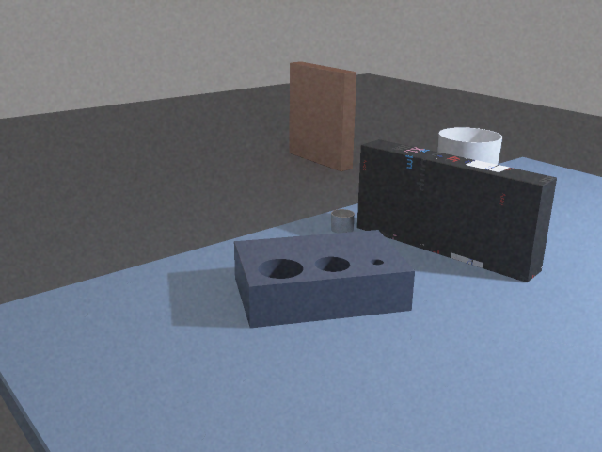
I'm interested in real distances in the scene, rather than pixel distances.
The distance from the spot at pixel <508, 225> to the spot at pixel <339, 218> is 22.2 cm.
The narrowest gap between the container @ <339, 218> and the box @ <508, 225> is 0.5 cm.
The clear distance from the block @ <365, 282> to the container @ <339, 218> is 10.1 cm.
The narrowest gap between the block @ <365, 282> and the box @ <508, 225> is 7.8 cm.
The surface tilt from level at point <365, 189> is 90°.
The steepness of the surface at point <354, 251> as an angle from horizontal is 0°.
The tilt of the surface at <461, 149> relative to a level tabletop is 88°.
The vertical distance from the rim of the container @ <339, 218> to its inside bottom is 1.7 cm.
